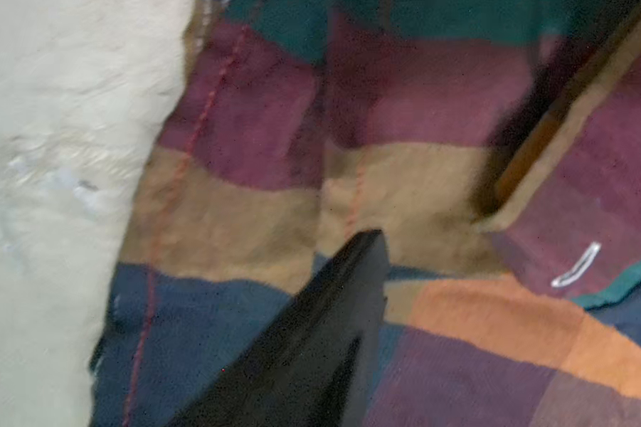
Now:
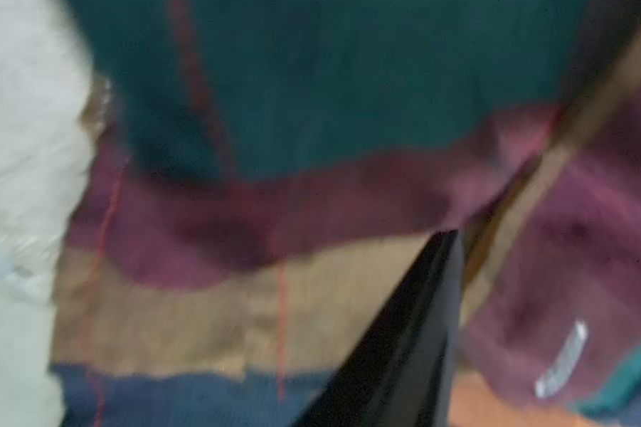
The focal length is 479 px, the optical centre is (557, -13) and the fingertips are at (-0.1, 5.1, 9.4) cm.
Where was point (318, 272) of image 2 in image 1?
[386, 169]
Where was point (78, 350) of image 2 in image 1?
[146, 250]
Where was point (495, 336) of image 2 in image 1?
[528, 239]
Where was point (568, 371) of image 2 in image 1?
[580, 273]
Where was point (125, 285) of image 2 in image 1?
[209, 181]
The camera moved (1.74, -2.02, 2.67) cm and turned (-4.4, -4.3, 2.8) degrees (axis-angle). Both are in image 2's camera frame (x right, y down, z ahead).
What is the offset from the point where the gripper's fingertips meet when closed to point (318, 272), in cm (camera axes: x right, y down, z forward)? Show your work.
In image 1: (386, 169)
Lens distortion: small
Corrected for the turn = (386, 169) rotated by (4.4, 4.3, -2.8) degrees = (437, 131)
Parallax in y = 131 - 272 = -141 px
Pixels from centre = 131 - (-13) = 144 px
Depth = (focal length × move down - pixels from centre × move ahead) / parallax = (479 × (-2.02) - 144 × 2.67) / (-141) = (-967.58 - 384.48) / (-141) = -1352.06 / (-141) = 9.6 cm
Right of the camera ≈ -4.8 cm
Down from the camera ≈ 5.3 cm
Offset = (right, down, depth) - fingertips = (-4.8, 5.3, 9.6) - (-0.1, 5.1, 9.4) = (-4.7, 0.2, 0.2) cm
Between the fingers? maybe
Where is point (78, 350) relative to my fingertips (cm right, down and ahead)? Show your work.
In image 1: (146, 250)
Lens distortion: small
Corrected for the turn = (146, 250) rotated by (4.4, 4.3, -2.8) degrees = (229, 208)
Parallax in x = 229 - 78 = 151 px
Pixels from centre = 229 - 557 = -328 px
Depth = (focal length × move right - pixels from centre × move ahead) / parallax = (479 × 1.74 - (-328) × 2.67) / 151 = (833.46 - (-875.76)) / 151 = 1709.22 / 151 = 11.3 cm
Right of the camera ≈ -11.3 cm
Down from the camera ≈ 8.1 cm
Offset = (right, down, depth) - fingertips = (-11.3, 8.1, 11.3) - (-0.1, 5.1, 9.4) = (-11.2, 3.0, 1.9) cm
Between the fingers? no
